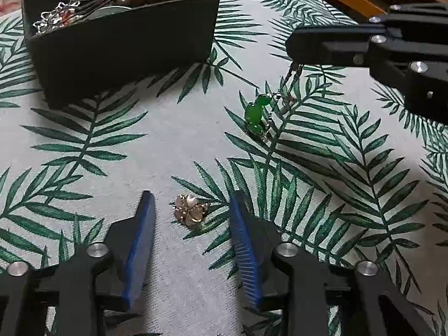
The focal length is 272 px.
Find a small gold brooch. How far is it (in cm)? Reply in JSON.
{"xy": [190, 211], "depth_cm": 12.8}
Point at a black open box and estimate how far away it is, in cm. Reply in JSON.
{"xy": [122, 43], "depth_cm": 15.5}
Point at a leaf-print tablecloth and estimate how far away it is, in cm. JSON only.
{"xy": [61, 140], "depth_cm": 14.9}
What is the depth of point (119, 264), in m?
0.074
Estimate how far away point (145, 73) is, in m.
0.184
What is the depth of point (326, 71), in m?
0.221
